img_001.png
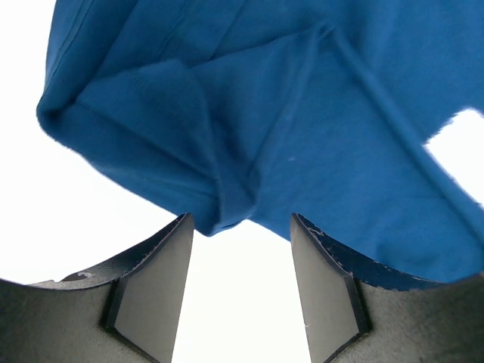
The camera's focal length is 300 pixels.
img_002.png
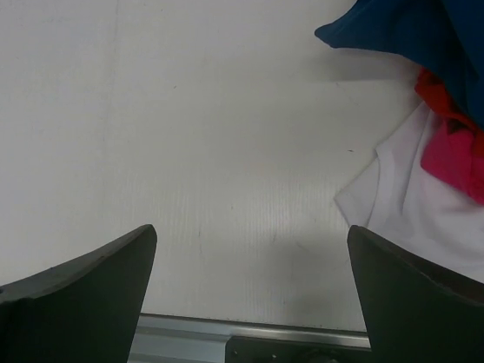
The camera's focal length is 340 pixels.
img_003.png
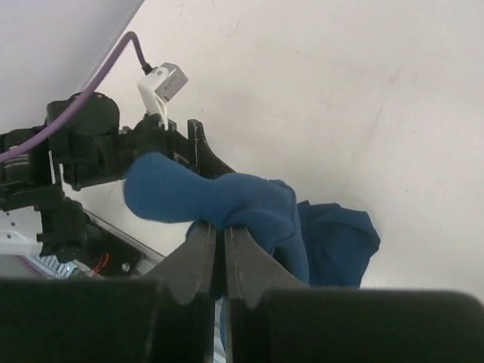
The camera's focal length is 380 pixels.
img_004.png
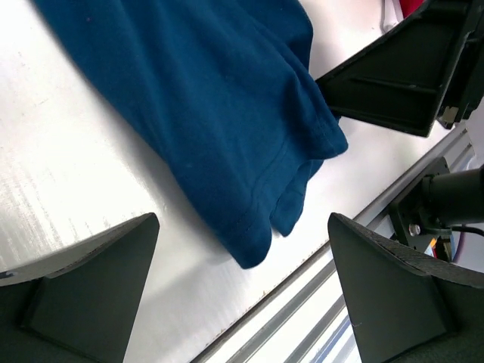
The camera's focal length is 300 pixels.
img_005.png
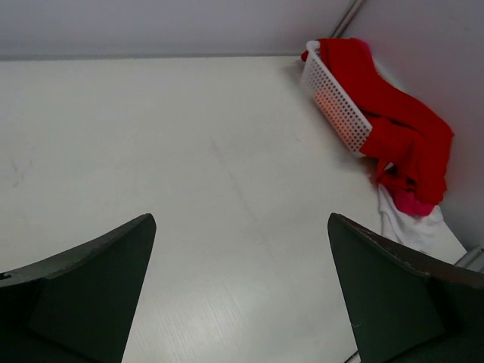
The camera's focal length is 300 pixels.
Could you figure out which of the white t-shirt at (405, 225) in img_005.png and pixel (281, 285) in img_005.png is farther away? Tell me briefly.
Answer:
I'd go with the white t-shirt at (405, 225) in img_005.png.
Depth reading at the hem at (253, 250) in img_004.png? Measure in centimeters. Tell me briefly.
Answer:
Roughly 15.9 cm from the viewpoint.
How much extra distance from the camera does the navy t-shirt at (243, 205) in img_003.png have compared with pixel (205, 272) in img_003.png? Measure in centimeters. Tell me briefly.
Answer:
Roughly 5.0 cm.
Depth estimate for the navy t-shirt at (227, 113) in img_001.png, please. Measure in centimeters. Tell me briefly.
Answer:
Maybe 18.1 cm.
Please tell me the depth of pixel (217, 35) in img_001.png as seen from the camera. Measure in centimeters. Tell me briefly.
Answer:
16.9 cm, roughly.
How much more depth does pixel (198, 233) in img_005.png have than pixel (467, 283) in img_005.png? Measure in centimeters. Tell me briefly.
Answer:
43.4 cm farther.
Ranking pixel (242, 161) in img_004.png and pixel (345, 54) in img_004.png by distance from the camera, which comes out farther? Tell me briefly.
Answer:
The more distant is pixel (345, 54) in img_004.png.
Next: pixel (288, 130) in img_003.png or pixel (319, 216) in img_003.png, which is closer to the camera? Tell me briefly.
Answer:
Pixel (319, 216) in img_003.png is nearer the lens.
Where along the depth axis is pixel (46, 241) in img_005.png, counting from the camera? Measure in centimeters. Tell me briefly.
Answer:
Pixel (46, 241) in img_005.png sits about 42.0 cm away.
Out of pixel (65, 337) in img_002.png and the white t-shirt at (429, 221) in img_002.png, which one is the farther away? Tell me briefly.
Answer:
My answer is the white t-shirt at (429, 221) in img_002.png.
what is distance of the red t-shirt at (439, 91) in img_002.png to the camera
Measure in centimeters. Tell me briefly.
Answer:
It's 28.8 cm away.
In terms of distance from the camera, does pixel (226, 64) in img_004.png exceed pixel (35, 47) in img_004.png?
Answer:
yes
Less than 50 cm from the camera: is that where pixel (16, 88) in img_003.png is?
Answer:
no
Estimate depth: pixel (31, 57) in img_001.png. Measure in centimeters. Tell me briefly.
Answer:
Looks like 15.8 cm.
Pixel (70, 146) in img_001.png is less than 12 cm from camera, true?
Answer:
no
